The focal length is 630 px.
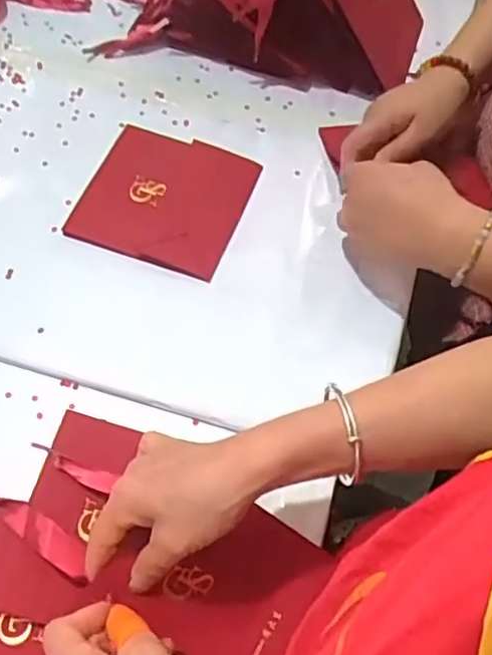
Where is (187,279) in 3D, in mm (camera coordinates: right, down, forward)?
(-50, -41, 531)

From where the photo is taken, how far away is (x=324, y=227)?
56.6 centimetres

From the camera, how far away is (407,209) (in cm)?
46.4

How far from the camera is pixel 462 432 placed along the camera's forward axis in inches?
13.38

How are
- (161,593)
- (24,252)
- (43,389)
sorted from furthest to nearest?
(24,252), (43,389), (161,593)

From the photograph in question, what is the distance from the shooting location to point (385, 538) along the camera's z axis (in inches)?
13.25

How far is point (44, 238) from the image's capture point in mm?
549

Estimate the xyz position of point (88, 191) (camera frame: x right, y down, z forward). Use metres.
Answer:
(-0.145, -0.126, 0.581)

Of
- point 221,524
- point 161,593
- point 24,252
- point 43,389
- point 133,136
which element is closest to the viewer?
point 221,524

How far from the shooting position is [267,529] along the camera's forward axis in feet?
1.371

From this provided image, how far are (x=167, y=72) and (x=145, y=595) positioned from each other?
0.507 meters

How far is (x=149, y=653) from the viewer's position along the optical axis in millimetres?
311

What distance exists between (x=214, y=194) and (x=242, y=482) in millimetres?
321

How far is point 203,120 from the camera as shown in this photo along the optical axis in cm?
62.1

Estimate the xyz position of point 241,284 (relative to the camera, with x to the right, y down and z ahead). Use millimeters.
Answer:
(-4, -36, 533)

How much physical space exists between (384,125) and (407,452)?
1.010ft

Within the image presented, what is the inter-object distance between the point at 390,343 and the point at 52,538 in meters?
0.299

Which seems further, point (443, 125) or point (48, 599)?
point (443, 125)

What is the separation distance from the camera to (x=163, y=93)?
64.0 cm

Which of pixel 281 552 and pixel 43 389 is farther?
pixel 43 389

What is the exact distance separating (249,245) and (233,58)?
0.744 ft

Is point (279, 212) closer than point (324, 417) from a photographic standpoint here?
No

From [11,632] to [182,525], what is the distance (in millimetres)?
153
